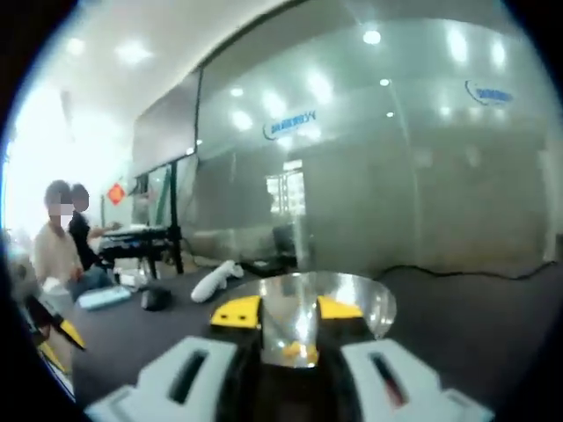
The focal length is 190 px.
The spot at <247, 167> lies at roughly 79 centimeters from the camera.
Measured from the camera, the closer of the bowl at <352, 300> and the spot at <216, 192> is the bowl at <352, 300>.
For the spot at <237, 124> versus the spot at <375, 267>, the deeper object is the spot at <237, 124>.
